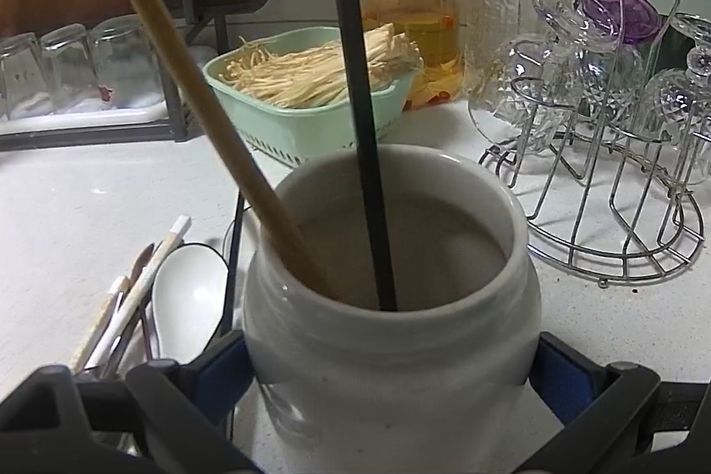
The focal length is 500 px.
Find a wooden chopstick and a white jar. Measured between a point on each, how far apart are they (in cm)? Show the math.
Wooden chopstick: pixel (288, 242), depth ≈ 10.5 cm
White jar: pixel (364, 391), depth ≈ 9.4 cm
Offset across the image ≈ 3.3 cm
Depth offset = 10.5 − 9.4 = 1.1 cm
Distance = √(offset across the image² + depth offset²) = √(3.3² + 1.1²) = 3.5 cm
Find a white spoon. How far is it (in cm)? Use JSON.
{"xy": [191, 281], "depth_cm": 24.9}
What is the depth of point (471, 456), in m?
0.113
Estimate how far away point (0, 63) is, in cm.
38.4
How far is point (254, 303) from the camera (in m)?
0.106
